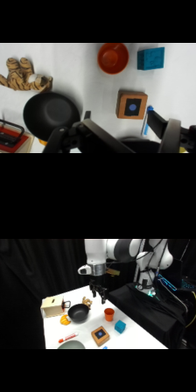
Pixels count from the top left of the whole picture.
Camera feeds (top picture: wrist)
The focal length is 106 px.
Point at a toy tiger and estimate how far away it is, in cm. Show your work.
Pixel: (24, 78)
Endpoints: (25, 90), (27, 59)
Size in pixels = sqrt((27 - 25)^2 + (90 - 59)^2) = 31 px
True size: about 9.6 cm
Depth = focal length * true size / size in pixels = 106 * 9.6 / 31 = 32.8 cm
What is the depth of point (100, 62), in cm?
30.2
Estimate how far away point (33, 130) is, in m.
0.351
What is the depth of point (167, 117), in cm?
40.3
